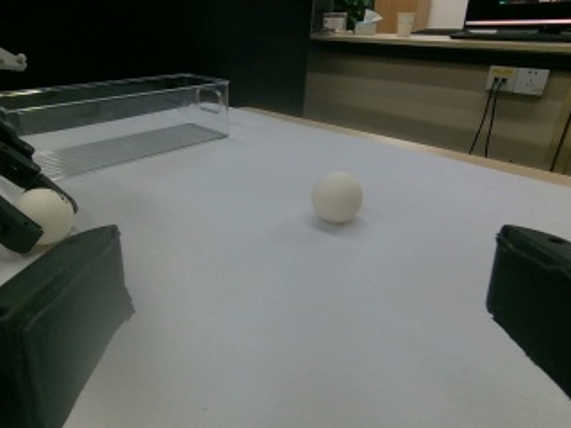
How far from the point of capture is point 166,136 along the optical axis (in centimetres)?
44.8

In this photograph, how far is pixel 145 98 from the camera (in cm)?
40.9

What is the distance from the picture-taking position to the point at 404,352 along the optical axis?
19.4cm

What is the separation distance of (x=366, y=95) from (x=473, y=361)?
167.4cm

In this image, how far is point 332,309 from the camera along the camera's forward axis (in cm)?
22.0

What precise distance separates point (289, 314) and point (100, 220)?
183 mm

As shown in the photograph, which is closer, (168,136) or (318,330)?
(318,330)

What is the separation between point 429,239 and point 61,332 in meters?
0.27

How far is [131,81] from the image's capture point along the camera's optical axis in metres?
0.48

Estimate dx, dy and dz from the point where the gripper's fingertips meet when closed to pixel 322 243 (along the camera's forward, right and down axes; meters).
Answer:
(0.170, 0.022, 0.015)

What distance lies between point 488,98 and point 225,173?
1.33 m

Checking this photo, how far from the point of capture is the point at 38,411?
58 mm

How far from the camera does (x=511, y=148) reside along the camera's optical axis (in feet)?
4.66

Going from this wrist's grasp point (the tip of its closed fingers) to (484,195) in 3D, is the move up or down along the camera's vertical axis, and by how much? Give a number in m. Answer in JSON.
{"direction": "up", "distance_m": 0.024}

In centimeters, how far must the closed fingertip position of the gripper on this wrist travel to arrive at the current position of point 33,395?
7.3

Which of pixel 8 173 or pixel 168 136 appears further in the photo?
pixel 168 136

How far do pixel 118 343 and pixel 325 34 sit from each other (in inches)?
76.50

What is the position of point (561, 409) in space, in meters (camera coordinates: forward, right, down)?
(0.168, 0.116, 0.083)

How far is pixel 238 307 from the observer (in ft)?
0.72

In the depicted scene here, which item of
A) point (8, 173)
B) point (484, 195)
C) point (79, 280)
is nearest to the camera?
point (79, 280)

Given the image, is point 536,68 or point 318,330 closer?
point 318,330

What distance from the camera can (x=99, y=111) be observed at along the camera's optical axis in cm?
37.6

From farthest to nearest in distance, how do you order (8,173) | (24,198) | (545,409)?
(8,173), (24,198), (545,409)

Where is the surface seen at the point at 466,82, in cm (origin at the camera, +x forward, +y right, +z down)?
(144.3, 66.4, -48.2)

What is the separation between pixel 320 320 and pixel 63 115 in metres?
0.31

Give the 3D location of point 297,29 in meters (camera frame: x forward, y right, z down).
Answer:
(1.211, 0.035, -0.578)

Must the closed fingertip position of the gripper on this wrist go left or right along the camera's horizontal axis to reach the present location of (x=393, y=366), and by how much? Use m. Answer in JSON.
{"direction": "right", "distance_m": 0.047}
